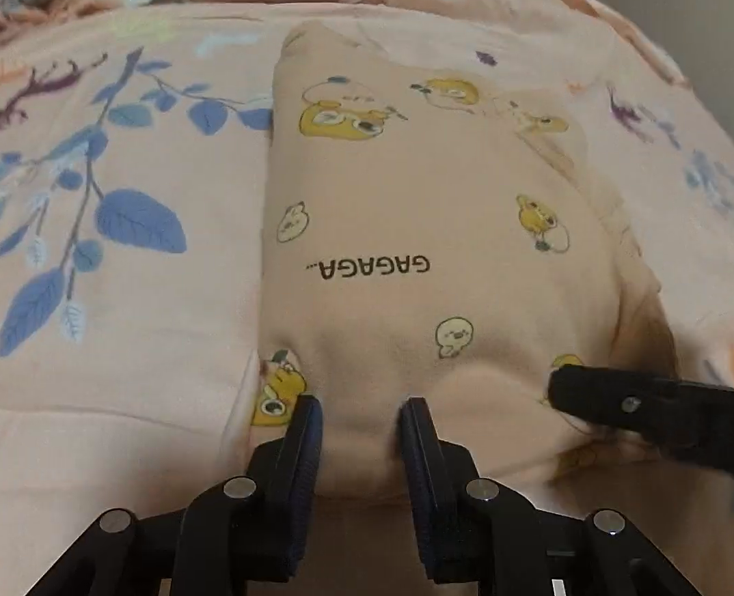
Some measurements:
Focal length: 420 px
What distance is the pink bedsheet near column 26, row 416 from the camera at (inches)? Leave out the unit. 3.9
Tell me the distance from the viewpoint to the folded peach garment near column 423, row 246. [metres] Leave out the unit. 0.132
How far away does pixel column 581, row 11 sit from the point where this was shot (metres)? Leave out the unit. 0.534
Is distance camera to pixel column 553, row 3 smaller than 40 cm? no
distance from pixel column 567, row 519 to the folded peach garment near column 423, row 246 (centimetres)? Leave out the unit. 9.1
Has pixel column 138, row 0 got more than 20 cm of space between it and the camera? yes
